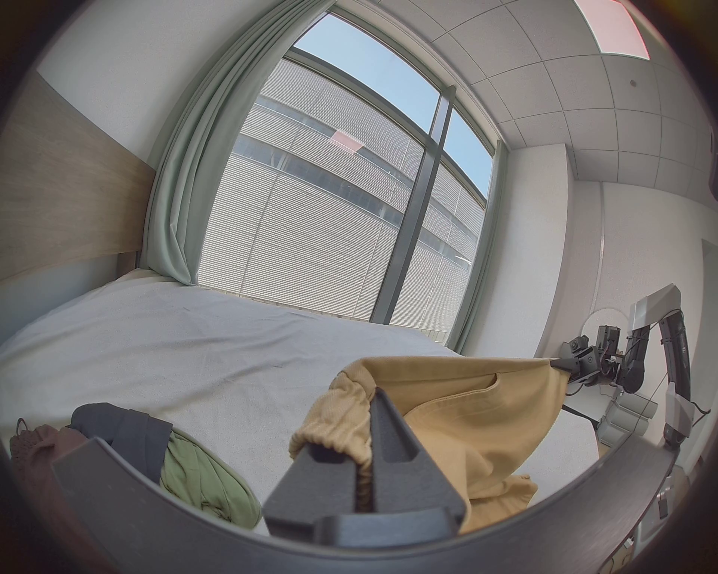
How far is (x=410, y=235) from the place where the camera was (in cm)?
144.9

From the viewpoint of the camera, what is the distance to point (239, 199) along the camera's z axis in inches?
35.71

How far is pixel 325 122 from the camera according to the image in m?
1.044

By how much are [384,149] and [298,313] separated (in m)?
1.372

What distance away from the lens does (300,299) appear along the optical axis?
1224mm

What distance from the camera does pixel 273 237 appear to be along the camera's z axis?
105.7cm

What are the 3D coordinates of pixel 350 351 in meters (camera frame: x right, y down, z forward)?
(-0.030, 0.259, 0.767)

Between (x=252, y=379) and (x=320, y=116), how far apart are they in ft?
4.886

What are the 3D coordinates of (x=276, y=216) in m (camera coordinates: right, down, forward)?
(-0.474, -0.415, 1.040)

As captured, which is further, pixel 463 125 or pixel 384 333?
pixel 463 125

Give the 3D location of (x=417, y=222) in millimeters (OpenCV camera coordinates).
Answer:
(463, -504, 1434)

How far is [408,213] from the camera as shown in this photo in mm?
1509

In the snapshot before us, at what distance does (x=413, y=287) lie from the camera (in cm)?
161.1

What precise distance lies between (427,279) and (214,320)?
5.185 ft

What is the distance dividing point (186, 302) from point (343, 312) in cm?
100.6

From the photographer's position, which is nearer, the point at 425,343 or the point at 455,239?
the point at 425,343

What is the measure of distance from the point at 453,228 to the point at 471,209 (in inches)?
17.56

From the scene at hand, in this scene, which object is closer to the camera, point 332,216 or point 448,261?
point 332,216

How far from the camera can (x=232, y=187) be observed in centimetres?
86.6

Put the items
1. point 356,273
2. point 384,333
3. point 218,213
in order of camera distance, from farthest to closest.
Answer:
point 356,273, point 384,333, point 218,213

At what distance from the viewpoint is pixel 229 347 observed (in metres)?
0.463

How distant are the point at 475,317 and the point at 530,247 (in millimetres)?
950

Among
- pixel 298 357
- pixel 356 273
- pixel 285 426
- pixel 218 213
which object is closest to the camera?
pixel 285 426
